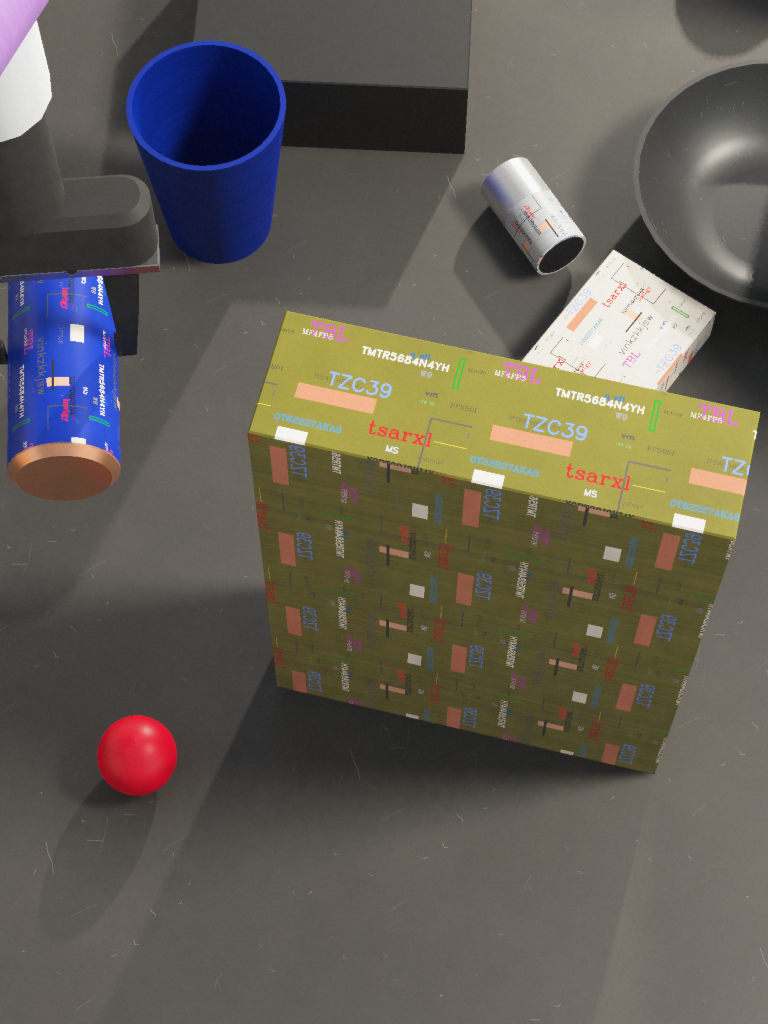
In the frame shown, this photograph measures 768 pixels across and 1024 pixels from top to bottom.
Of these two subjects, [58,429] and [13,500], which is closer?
[58,429]

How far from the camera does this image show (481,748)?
110.2cm

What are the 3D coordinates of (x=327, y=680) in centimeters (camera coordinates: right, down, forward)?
(-2.9, 8.5, 109.1)

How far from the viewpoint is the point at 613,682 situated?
1002 mm

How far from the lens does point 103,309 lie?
104.0cm

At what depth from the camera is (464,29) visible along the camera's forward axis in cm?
122.6

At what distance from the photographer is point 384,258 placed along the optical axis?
123.3cm

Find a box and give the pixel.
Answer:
(626,328)

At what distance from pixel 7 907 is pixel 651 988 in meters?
0.32

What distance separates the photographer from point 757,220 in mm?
1240

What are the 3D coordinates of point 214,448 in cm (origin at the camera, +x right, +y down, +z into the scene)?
(-9.3, -3.5, 117.9)

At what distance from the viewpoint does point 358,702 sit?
1.11 meters

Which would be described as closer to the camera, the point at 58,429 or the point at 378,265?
the point at 58,429

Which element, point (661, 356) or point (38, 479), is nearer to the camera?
point (38, 479)

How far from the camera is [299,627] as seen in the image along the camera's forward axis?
3.403 ft

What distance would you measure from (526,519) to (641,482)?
1.98 inches

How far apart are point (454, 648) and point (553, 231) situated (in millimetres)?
297

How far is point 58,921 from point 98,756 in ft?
0.27
